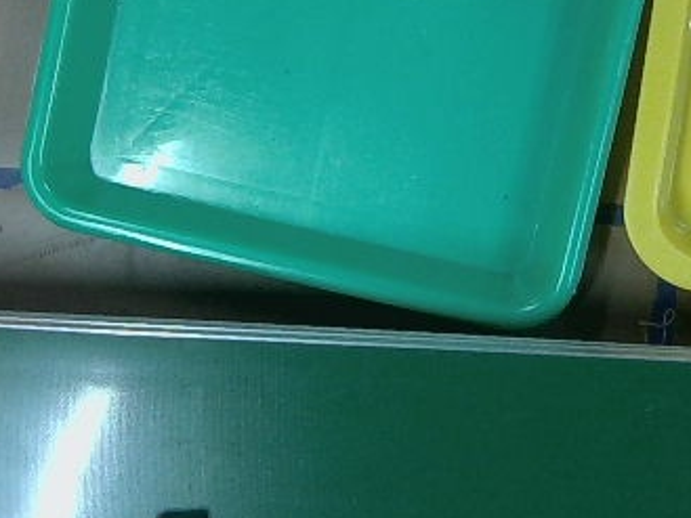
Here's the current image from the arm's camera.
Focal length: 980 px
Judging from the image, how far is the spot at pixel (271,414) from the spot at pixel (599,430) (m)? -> 0.130 m
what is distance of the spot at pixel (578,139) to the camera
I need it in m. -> 0.418 m
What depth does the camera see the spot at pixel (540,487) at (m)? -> 0.391 m
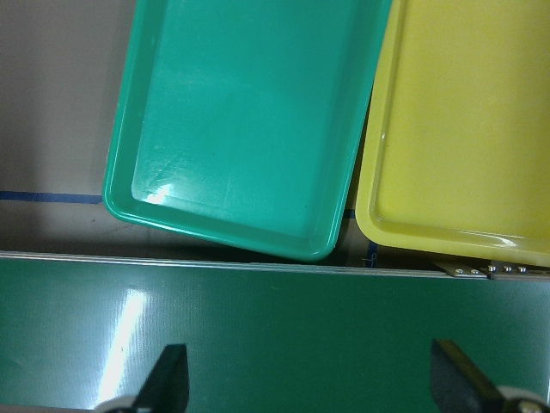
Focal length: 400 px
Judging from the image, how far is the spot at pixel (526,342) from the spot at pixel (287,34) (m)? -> 0.385 m
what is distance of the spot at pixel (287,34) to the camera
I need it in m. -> 0.423 m
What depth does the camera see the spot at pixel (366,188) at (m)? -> 0.408 m
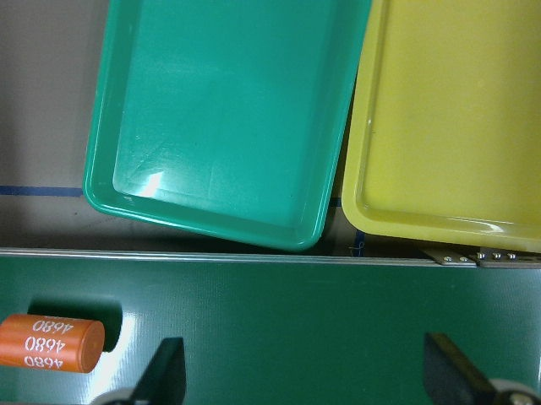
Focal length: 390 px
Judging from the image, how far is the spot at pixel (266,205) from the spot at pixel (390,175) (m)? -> 0.135 m
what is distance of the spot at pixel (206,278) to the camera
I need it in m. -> 0.363 m
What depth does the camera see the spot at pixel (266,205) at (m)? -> 0.421 m
